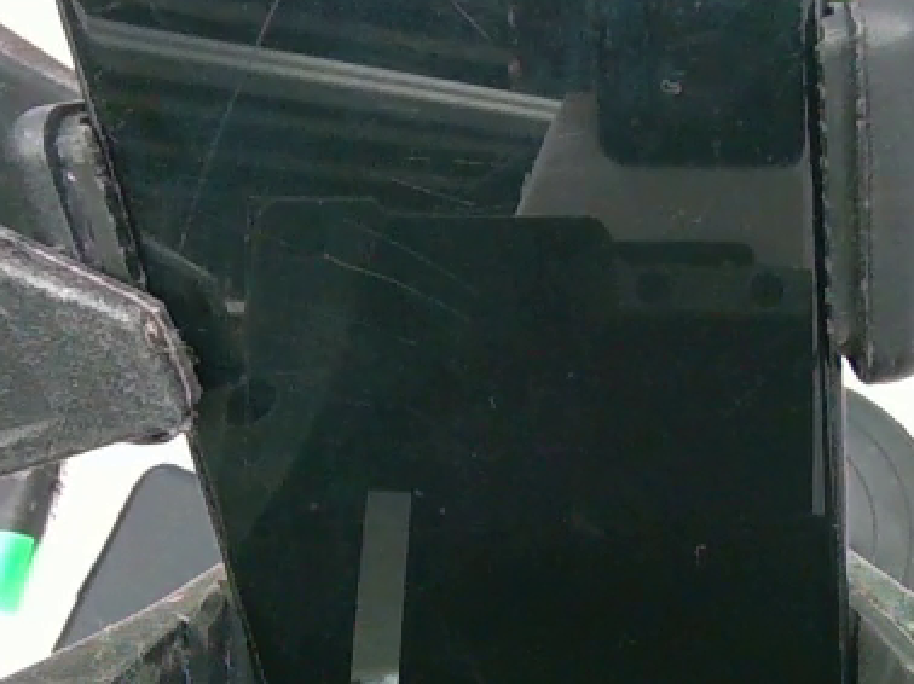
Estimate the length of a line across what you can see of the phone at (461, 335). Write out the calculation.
Actual span ≈ 6.4 cm
Endpoints: (196, 350), (831, 315)
Span in the image = √((831 − 196)² + (350 − 315)²) = 636 px
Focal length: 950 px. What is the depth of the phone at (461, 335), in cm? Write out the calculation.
Depth = focal length × actual span / span in the image = 950 × 6.4 / 636 = 9.6 cm
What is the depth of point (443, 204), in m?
0.091
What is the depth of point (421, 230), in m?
0.092
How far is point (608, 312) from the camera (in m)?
0.094
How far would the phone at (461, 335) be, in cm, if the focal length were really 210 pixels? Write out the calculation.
Depth = focal length × actual span / span in the image = 210 × 6.4 / 636 = 2.1 cm
